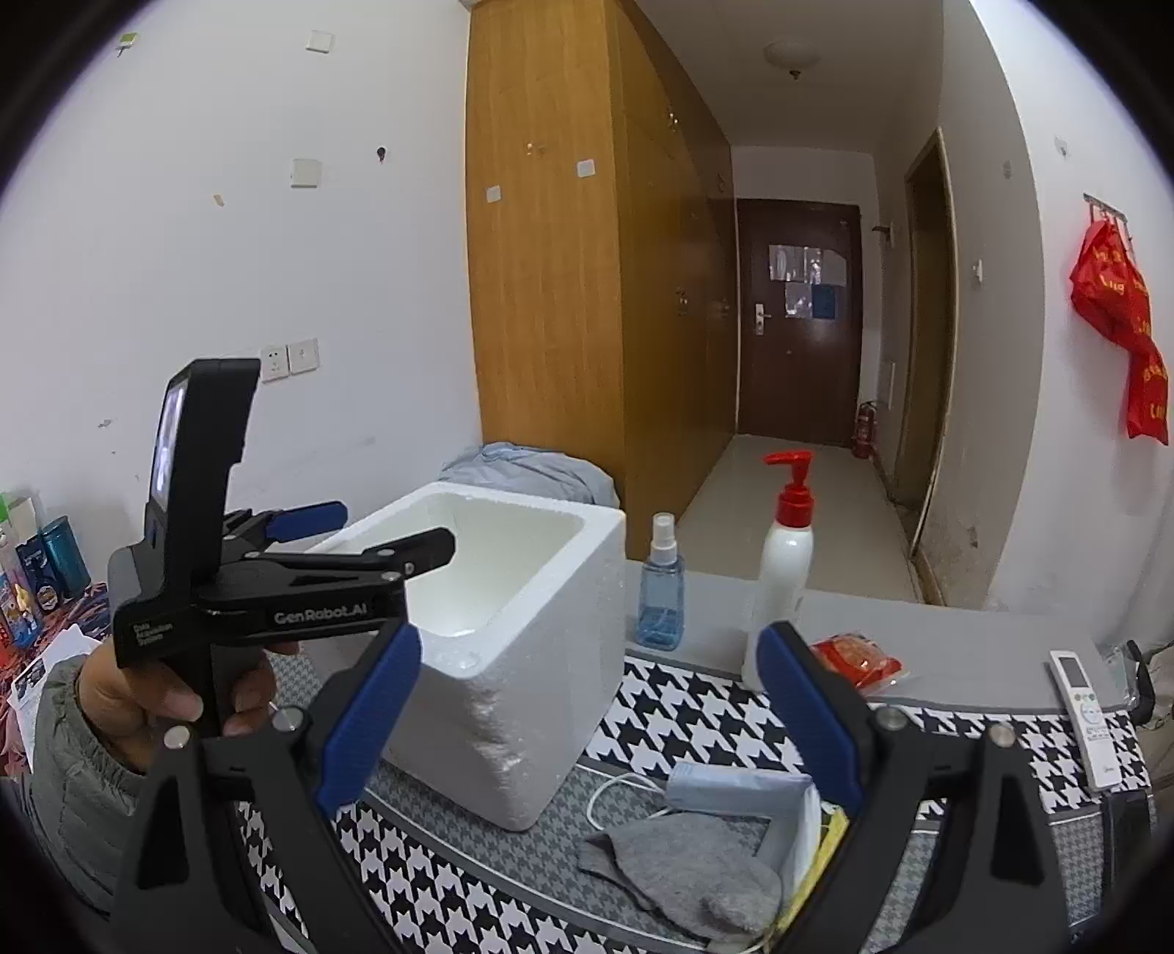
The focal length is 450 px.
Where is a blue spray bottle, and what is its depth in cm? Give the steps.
Position in the image: (660, 599)
Edges: (640, 578), (684, 584)
Size in pixels = √((684 - 640)² + (584 - 578)²) = 44 px
True size ≈ 4.0 cm
Depth = focal length × true size / size in pixels = 450 × 4.0 / 44 = 40.9 cm
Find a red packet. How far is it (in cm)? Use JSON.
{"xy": [855, 657], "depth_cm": 32.6}
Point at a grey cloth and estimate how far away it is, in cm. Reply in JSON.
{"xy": [687, 870], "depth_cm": 18.8}
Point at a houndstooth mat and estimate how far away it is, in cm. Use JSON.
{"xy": [704, 717], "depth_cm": 32.0}
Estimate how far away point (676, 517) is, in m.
2.248
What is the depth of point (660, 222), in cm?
149.9
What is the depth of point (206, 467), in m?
0.112
